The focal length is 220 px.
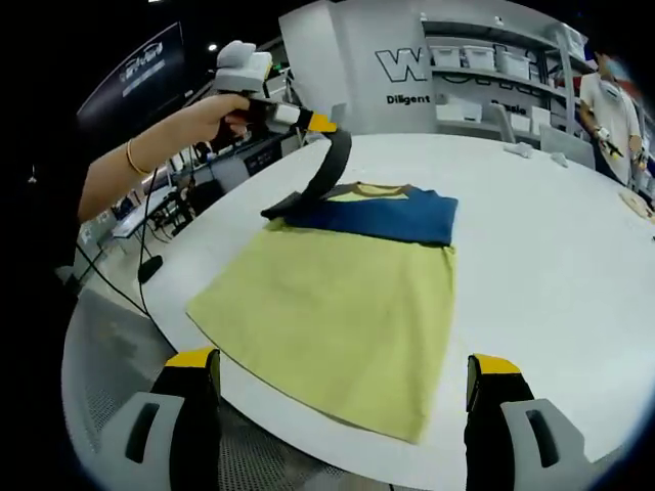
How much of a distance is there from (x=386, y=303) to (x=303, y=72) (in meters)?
2.828

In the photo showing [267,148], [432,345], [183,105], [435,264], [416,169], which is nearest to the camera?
[432,345]

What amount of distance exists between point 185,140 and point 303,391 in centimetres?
30.6

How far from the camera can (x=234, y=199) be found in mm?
638

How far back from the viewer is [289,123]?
0.226 metres

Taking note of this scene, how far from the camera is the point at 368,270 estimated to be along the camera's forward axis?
0.906ft

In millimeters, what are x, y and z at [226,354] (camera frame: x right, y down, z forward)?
(-136, 118, 215)

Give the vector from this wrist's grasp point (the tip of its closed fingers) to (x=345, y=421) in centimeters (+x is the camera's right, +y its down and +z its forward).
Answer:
(-0.6, 8.5, 1.7)

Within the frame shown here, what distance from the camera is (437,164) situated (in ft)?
1.751

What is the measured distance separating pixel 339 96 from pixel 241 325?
264.6 cm

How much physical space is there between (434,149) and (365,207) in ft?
1.590

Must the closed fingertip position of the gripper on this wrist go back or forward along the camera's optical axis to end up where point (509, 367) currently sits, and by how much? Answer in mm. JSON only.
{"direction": "back", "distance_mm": 59}

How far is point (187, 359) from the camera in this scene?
7.5 centimetres

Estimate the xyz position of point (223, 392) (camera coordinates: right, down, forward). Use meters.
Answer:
(-0.126, 0.149, 0.177)

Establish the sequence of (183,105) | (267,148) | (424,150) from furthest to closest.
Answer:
(183,105) → (267,148) → (424,150)

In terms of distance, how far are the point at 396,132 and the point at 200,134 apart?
2.687 m

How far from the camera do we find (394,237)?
1.022 ft

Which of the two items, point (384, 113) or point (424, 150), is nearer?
point (424, 150)

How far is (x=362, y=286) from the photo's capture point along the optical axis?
0.258 metres

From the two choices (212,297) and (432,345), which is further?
(212,297)

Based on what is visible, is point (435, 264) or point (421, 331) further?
point (435, 264)

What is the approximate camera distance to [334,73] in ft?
6.020

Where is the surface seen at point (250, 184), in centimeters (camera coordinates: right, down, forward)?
(-33.5, -27.0, 73.2)

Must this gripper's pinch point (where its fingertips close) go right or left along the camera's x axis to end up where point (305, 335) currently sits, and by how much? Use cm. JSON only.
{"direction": "left", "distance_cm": 4.8}

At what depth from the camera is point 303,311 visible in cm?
24.7

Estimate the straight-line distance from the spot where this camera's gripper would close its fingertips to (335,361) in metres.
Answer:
0.081

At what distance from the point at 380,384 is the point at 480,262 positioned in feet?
0.658
